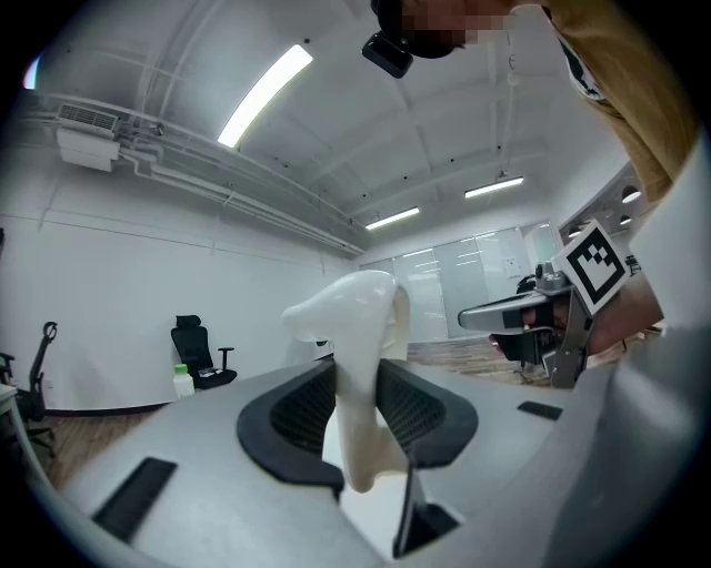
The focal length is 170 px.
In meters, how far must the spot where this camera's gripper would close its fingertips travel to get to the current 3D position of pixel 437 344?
4.24

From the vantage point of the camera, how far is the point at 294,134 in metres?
2.05

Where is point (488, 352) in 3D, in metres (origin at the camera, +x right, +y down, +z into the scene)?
(2.344, 1.248, 2.326)

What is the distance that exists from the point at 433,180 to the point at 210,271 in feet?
14.28

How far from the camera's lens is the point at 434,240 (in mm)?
3926

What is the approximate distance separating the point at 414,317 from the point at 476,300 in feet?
4.98

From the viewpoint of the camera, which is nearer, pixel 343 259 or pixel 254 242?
pixel 254 242

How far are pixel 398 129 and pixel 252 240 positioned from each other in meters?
3.04

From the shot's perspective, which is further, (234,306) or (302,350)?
(302,350)

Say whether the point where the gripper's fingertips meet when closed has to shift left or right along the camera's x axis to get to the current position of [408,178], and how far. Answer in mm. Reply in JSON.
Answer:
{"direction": "right", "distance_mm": 1212}

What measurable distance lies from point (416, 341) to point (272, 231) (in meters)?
4.15

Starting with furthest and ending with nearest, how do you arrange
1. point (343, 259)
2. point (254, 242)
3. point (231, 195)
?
point (343, 259) → point (254, 242) → point (231, 195)

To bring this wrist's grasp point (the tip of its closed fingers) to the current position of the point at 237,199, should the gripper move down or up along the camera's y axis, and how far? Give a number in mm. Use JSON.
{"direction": "up", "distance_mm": 1241}

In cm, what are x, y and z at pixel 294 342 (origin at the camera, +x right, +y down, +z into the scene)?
(-112.3, 117.3, 299.0)

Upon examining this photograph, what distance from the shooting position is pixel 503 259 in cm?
298.7

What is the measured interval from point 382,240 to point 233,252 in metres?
3.74

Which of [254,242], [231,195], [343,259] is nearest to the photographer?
[231,195]

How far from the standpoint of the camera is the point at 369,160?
9.223 ft

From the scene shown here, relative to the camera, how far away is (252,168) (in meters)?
2.10

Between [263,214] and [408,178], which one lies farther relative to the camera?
[408,178]

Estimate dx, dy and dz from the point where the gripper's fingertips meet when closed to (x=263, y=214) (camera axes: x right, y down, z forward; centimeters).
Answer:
(-146.1, -113.0, 230.2)

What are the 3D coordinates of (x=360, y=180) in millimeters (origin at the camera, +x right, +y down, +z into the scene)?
(147, -2216, 3341)

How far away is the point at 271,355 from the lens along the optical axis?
2529mm

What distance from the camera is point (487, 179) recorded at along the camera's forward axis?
299.9 cm

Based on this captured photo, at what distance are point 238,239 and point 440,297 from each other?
4333 millimetres

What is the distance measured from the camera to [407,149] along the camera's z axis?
100.85 inches

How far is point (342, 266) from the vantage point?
483.0 centimetres
